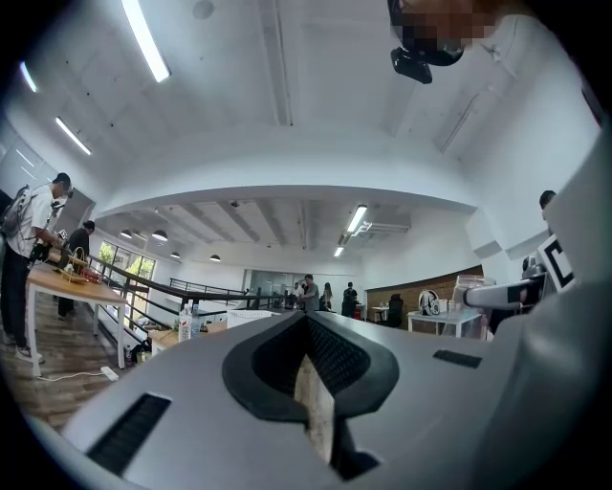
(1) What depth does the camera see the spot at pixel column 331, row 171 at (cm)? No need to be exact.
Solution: 144 cm.
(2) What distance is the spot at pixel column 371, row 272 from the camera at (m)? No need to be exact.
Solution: 5.60 m.
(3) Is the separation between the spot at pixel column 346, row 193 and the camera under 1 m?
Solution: No.
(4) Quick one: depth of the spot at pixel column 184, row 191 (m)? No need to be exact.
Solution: 1.48 m.
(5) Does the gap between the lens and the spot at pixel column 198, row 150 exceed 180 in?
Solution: No.
